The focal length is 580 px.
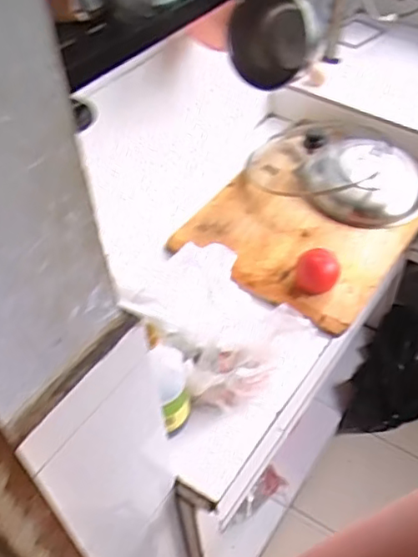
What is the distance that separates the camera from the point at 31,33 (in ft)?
1.104

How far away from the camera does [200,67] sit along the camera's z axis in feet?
4.084

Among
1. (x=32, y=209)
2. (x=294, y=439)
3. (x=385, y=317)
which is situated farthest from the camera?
(x=385, y=317)

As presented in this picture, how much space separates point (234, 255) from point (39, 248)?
0.687m

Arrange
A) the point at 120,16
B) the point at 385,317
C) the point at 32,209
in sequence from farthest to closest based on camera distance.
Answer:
the point at 385,317
the point at 120,16
the point at 32,209

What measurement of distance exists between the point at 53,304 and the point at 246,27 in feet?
2.068

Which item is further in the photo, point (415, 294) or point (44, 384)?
point (415, 294)

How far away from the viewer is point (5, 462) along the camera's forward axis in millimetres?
409

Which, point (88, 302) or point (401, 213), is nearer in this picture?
point (88, 302)

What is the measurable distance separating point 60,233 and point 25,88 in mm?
111

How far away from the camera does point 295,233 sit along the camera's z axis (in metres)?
1.149

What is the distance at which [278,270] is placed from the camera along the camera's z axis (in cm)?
107.9

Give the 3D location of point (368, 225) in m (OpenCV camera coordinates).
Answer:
(0.321, -0.105, 1.152)

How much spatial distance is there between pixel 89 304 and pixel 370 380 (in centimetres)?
124.8

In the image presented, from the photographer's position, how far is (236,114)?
136.6cm

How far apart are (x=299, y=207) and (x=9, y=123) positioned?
85.8 centimetres

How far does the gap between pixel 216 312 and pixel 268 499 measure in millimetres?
607

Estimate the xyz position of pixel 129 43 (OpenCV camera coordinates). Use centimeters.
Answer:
(-10.1, -30.5, 78.9)

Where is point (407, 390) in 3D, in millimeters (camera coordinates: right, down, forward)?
(556, 315, 1568)

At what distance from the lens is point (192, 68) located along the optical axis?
4.105 ft

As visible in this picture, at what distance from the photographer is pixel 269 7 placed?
901 mm

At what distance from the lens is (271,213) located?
115.8cm

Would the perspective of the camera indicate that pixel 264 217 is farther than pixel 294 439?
No
